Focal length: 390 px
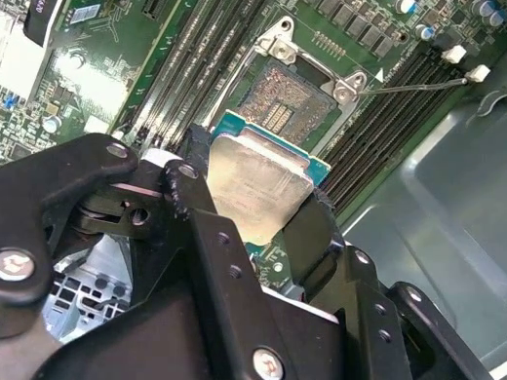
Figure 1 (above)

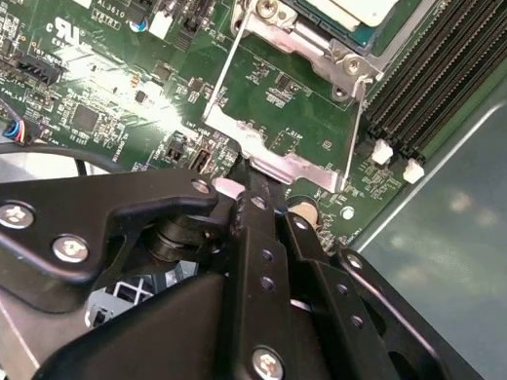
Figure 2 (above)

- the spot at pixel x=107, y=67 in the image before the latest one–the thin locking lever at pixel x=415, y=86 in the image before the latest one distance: 7.3 in
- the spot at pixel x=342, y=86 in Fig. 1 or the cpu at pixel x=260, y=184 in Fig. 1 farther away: the spot at pixel x=342, y=86 in Fig. 1
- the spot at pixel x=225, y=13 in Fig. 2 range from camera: 6.6 in
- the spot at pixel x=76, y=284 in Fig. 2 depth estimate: 2.5 in
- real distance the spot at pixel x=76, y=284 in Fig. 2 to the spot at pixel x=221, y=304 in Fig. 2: 1.1 in
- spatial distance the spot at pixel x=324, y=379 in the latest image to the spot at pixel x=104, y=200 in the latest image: 2.3 in
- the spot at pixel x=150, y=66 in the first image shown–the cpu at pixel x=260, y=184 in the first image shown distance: 4.2 in
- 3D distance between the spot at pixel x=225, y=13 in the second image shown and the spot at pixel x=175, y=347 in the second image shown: 5.7 in
